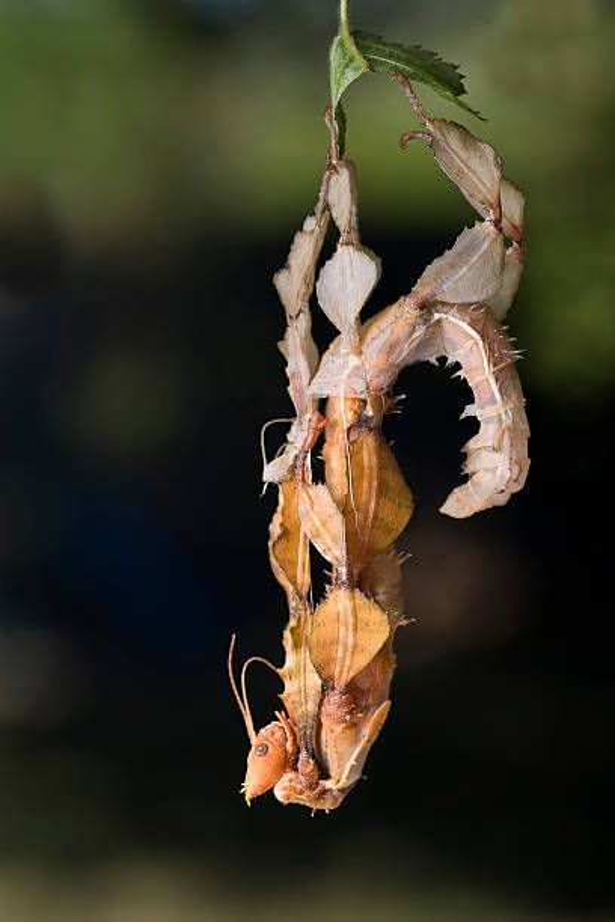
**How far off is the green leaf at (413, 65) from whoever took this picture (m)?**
Somewhere near 0.233 metres.

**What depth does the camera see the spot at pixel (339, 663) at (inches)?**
Somewhere near 9.7 inches.

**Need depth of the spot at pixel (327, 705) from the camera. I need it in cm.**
That's 25.1 centimetres.

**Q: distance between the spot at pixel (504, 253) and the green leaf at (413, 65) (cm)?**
It's about 2.8 centimetres.

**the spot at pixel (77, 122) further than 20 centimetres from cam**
Yes.

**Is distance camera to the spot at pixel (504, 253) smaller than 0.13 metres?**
No.

